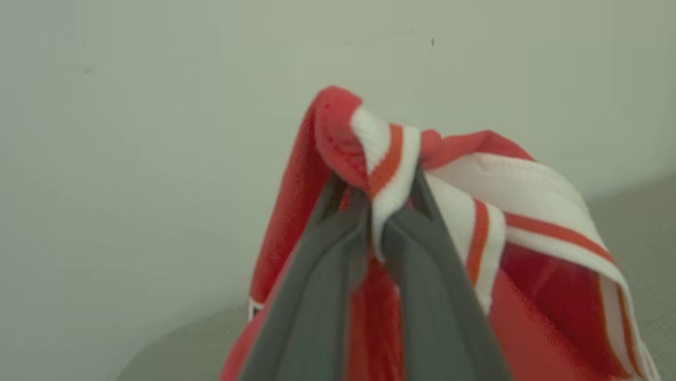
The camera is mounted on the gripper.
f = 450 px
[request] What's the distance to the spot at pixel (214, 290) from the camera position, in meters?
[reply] 0.472 meters
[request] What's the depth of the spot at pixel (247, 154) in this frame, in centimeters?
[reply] 44.7 centimeters
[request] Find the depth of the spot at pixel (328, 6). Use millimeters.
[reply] 377 millimeters
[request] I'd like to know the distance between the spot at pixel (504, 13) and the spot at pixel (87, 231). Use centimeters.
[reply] 46.7 centimeters
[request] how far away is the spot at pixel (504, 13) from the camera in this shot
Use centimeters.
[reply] 41.9 centimeters
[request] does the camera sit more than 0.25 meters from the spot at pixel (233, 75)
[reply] Yes
